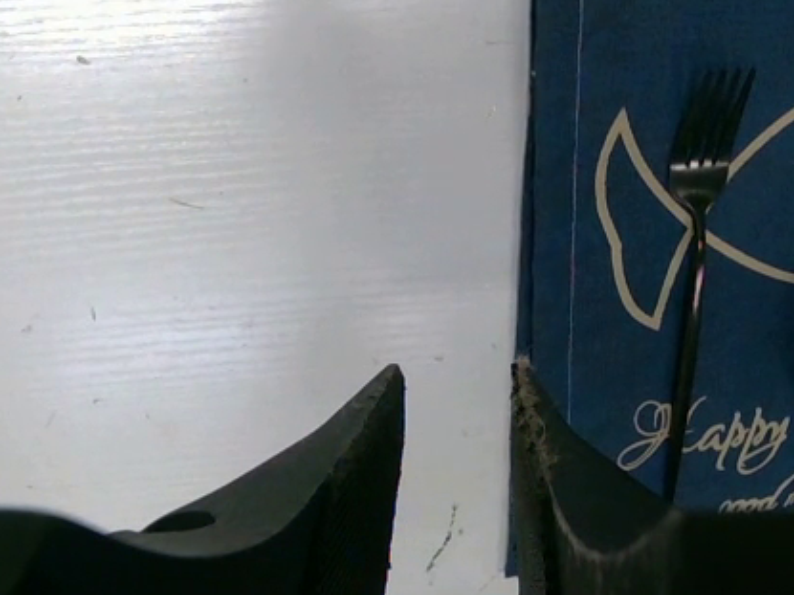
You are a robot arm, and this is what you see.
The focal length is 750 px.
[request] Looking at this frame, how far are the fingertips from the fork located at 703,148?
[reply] 0.198 meters
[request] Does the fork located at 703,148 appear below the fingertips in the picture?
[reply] no
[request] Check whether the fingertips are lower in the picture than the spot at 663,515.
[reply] no
